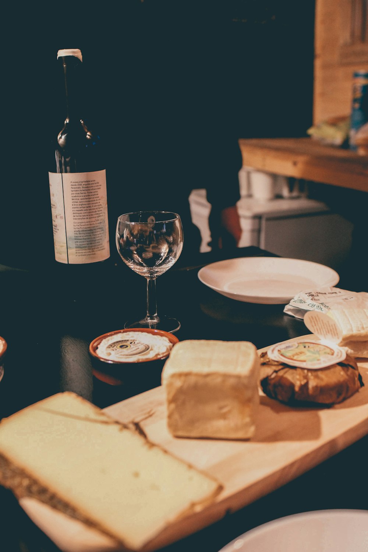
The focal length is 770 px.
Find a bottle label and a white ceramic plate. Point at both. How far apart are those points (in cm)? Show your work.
Bottle label: pixel (79, 216), depth: about 96.5 cm
White ceramic plate: pixel (266, 279), depth: about 114.3 cm
Difference in the image plane: about 26.5 cm
Depth difference = 114.3 - 96.5 = 17.8 cm
Straight-line distance = sqrt(difference in the image plane^2 + depth difference^2) = sqrt(26.5^2 + 17.8^2) = 31.9 cm
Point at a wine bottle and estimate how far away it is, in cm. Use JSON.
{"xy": [78, 178], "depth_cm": 95.4}
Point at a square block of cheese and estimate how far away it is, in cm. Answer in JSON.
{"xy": [211, 389], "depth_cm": 72.6}
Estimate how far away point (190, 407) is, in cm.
73.5
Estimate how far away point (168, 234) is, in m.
0.936
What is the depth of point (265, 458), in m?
0.716
